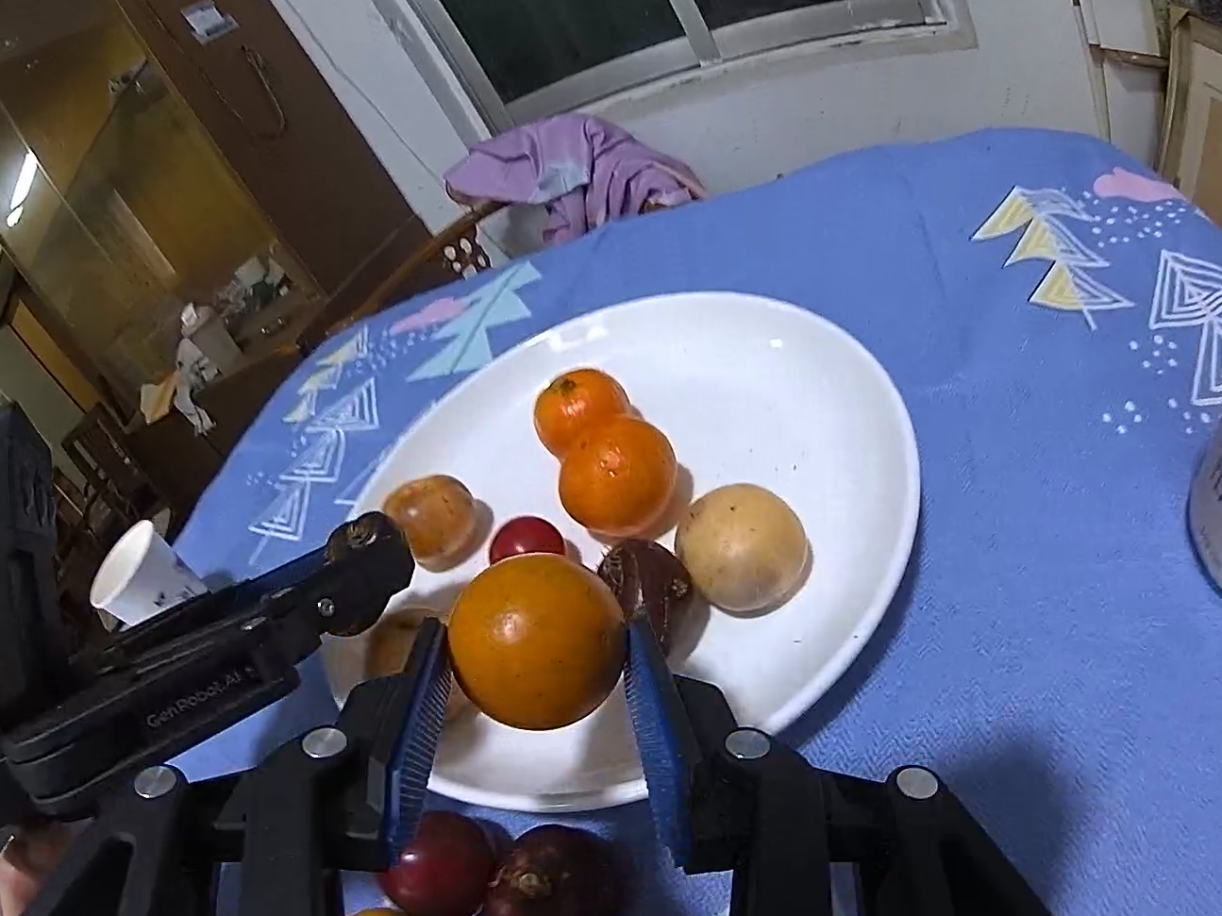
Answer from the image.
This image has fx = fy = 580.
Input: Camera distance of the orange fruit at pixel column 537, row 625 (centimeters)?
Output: That's 10.7 centimeters.
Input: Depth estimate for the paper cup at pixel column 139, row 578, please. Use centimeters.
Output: Depth: 30.2 centimeters.
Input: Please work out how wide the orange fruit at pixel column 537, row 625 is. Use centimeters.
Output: roughly 3.6 centimeters
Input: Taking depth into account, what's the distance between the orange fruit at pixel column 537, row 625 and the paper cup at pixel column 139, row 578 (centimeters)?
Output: The distance is about 32.1 centimeters.
